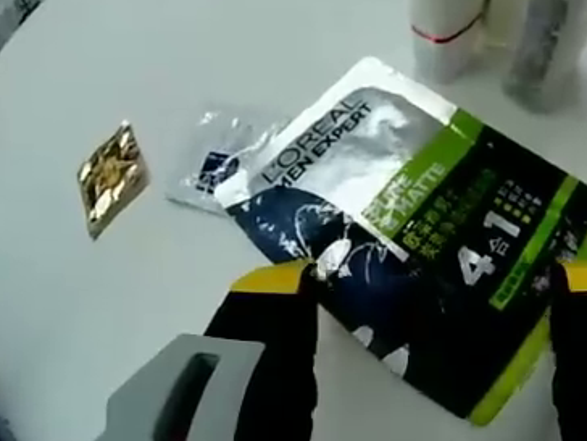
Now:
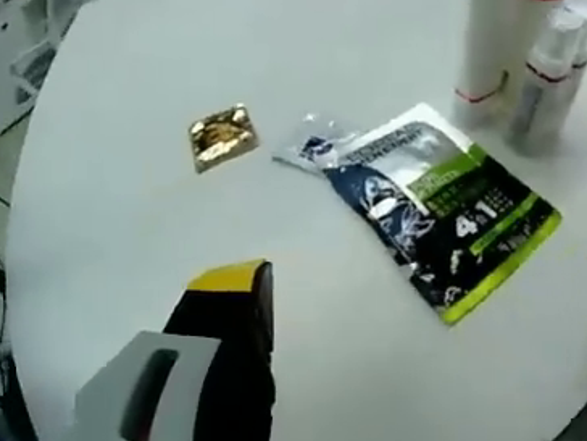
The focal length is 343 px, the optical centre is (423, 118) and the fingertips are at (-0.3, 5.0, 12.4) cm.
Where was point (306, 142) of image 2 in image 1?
[203, 164]
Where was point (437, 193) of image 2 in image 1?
[417, 214]
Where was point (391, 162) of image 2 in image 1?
[329, 172]
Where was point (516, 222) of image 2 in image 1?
[554, 233]
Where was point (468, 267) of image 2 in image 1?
[493, 333]
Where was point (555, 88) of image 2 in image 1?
out of view
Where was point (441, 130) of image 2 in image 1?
[401, 95]
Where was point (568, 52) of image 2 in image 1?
out of view
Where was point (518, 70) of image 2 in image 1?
out of view
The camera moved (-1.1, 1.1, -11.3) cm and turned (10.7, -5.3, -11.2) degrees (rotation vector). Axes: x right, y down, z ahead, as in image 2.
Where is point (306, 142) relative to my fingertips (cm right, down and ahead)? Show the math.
In image 1: (203, 164)
Lens distortion: too large to triangulate
Depth by eye ≈ 27.8 cm
Right of the camera ≈ -9.9 cm
Down from the camera ≈ 2.0 cm
From the fingertips = (right, down, depth) − fingertips = (-9.9, 2.0, 27.8) − (-0.3, 5.0, 12.4) = (-9.6, -3.0, 15.4) cm
If I closed now, would that point be between the fingertips? no
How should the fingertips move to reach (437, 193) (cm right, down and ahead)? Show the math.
In image 1: (417, 214)
Lens distortion: small
Without the rotation = (417, 214) rotated by (-10.7, 5.3, 11.2) degrees = (423, 287)
Shift in y = 287 − 193 = 94 px
Pixels from centre = 287 − 118 = 169 px
Depth = (focal length × move down − pixels from centre × move ahead) / shift = (343 × 1.1 − 169 × (-11.3)) / 94 = (377.3 − (-1909.7)) / 94 = 2287 / 94 = 24.3 cm
Right of the camera = (x − centre x) × depth / focal length = (437 − 423) × 24.3 / 343 = 1.0 cm
Down from the camera = (y − centre y) × depth / focal length = (193 − 118) × 24.3 / 343 = 5.3 cm
From the fingertips = (right, down, depth) − fingertips = (1.0, 5.3, 24.3) − (-0.3, 5.0, 12.4) = (1.3, 0.3, 11.9) cm
If I closed now, would that point be between the fingertips? no
